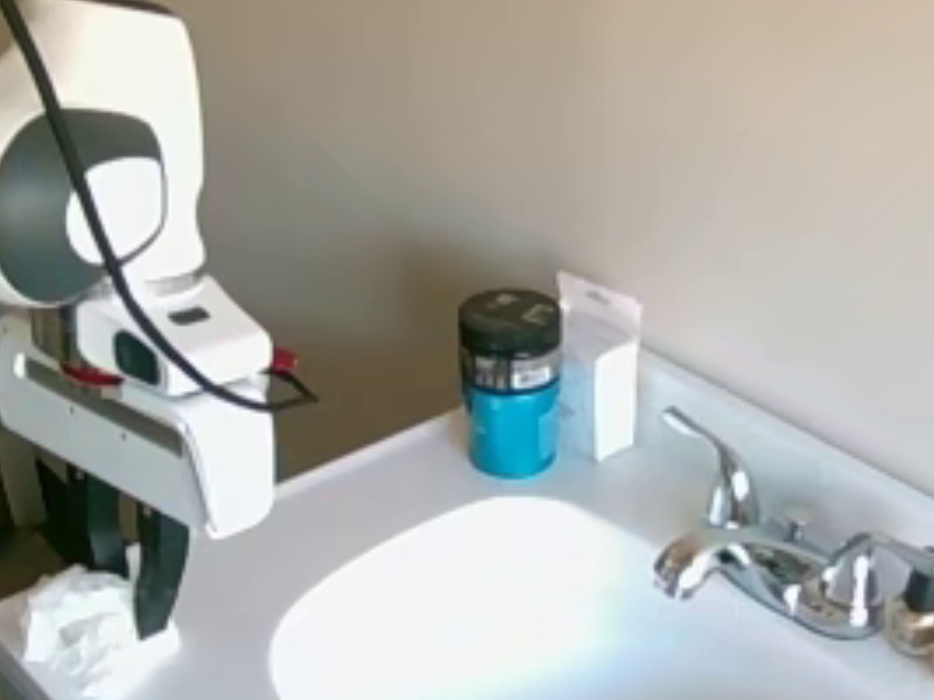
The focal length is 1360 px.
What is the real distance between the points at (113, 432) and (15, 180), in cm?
19.4
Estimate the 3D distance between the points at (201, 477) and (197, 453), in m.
0.01
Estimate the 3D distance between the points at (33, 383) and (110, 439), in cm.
7.0
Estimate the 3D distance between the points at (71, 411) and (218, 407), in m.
0.12
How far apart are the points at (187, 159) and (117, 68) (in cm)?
6.1
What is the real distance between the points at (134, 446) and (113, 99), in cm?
18.5
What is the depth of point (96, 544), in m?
0.78
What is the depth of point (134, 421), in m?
0.71
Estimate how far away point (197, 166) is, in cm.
68.3
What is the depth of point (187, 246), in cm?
69.2
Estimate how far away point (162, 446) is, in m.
0.70
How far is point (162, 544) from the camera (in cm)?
74.8
